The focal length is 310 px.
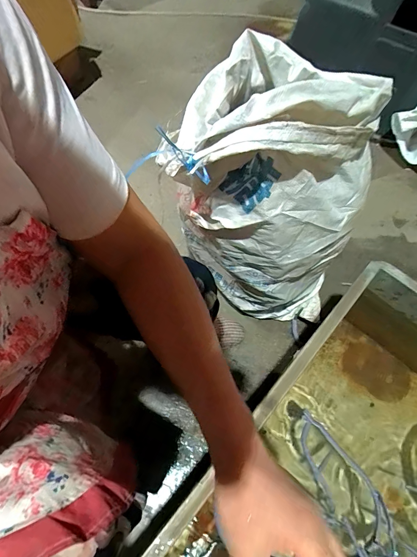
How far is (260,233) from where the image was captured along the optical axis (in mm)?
473

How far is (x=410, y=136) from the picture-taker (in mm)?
1025

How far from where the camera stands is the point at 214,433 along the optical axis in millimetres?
264

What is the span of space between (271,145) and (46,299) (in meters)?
0.27

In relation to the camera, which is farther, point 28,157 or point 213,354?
point 213,354

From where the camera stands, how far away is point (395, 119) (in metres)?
0.99

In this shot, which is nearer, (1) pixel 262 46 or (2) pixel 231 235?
(2) pixel 231 235

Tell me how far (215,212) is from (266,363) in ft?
1.47

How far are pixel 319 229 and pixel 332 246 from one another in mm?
82

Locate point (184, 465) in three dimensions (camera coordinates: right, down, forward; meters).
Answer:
(-0.050, 0.390, 0.654)

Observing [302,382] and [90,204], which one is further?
[302,382]

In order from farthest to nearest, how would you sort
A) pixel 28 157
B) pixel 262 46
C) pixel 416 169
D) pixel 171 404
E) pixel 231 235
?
pixel 416 169 > pixel 171 404 > pixel 262 46 > pixel 231 235 > pixel 28 157

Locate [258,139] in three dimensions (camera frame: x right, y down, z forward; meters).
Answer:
(0.055, -0.153, 0.344)

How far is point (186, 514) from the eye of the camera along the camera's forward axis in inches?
15.84

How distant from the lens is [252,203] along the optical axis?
43.3 cm

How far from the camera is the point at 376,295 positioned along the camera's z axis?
2.110ft

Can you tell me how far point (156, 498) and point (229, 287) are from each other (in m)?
0.46

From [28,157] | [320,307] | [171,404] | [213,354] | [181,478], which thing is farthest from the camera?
[320,307]

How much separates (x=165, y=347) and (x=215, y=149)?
22.8cm

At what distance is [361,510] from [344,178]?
0.59 metres

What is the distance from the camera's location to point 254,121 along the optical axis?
330mm

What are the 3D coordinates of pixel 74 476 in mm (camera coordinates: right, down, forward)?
(-114, 168, 266)

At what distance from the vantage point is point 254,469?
9.29 inches
